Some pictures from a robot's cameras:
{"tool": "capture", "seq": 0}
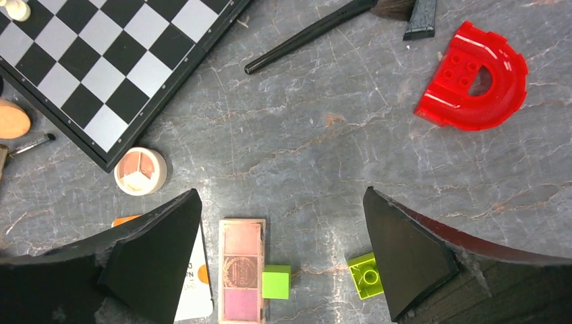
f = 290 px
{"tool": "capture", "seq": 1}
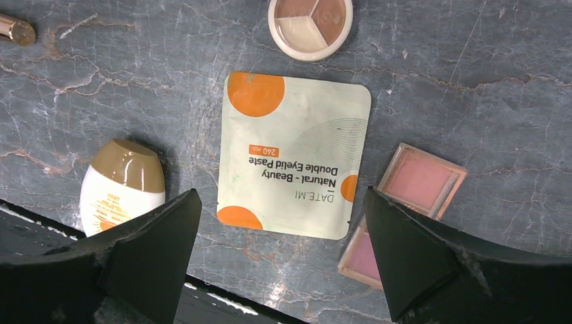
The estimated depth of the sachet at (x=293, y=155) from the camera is 204 millimeters.
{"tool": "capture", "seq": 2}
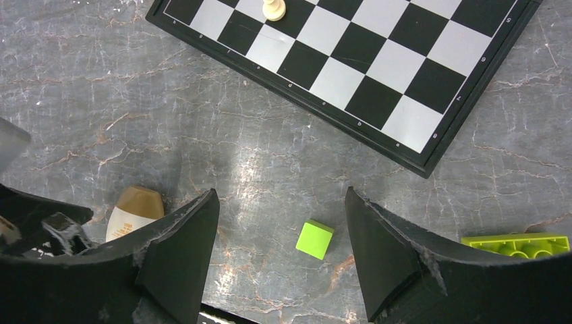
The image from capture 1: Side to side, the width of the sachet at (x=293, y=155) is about 100 millimeters.
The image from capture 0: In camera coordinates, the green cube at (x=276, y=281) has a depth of 268 millimeters.
